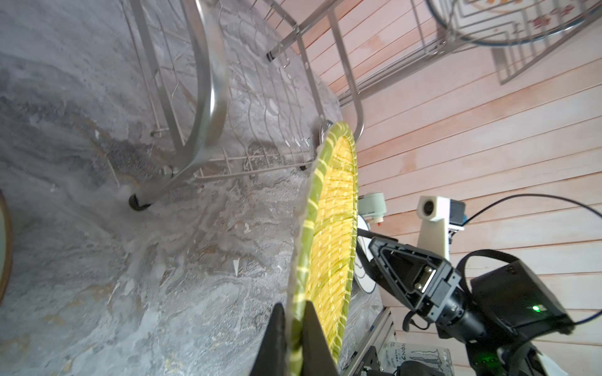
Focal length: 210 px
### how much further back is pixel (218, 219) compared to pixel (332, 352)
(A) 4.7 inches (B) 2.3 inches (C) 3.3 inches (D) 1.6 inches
C

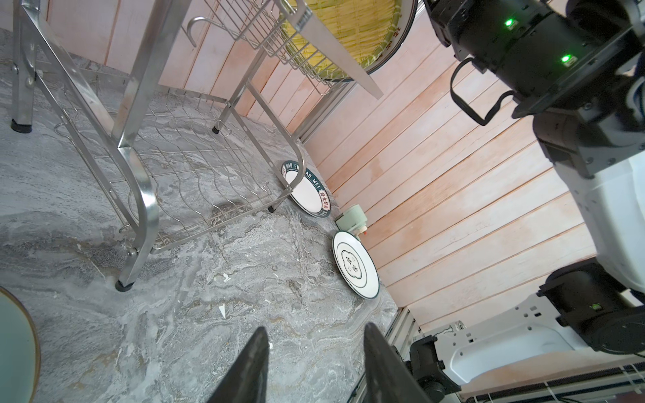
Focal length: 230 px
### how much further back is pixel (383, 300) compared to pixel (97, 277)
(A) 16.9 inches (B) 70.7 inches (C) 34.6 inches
A

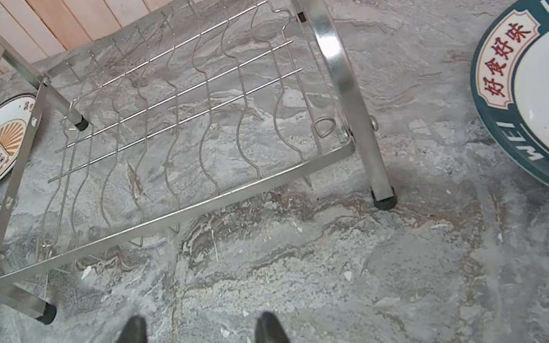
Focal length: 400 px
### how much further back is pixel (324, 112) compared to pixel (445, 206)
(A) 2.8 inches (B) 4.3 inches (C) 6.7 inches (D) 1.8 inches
A

